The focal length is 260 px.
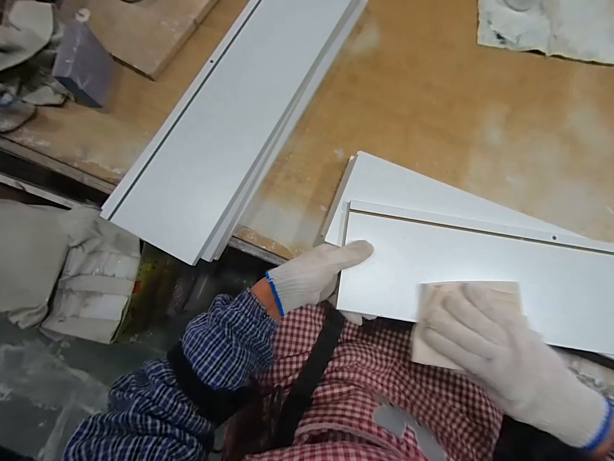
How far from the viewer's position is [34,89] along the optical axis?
1.398 ft

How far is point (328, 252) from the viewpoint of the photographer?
31.9 cm

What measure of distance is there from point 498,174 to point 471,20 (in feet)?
1.03

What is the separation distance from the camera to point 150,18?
0.46 metres

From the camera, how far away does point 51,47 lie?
0.39m

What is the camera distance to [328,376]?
407 millimetres

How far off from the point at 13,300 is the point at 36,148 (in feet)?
1.32

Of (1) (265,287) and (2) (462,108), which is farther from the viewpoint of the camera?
(2) (462,108)

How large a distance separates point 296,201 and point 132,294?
48.0 centimetres

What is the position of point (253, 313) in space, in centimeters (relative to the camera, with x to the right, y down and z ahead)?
(-6.3, 9.8, 30.7)

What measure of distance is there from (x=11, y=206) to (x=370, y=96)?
0.82 metres

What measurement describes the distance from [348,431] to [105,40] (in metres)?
0.70

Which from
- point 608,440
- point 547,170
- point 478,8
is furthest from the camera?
point 478,8

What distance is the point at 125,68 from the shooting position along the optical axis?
1.462ft

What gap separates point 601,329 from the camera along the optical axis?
1.694ft

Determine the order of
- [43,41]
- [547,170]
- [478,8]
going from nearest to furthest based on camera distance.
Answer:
[43,41]
[547,170]
[478,8]

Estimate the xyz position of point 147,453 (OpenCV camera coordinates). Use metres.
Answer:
(-0.129, 0.180, 0.211)

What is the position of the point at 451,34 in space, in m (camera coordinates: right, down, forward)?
(0.273, -0.371, 0.493)

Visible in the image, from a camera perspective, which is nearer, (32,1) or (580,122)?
(32,1)

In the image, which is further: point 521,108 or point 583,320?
point 583,320

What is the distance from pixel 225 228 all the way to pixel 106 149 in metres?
0.26

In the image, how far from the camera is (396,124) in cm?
46.0

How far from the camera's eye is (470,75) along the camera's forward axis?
1.578ft
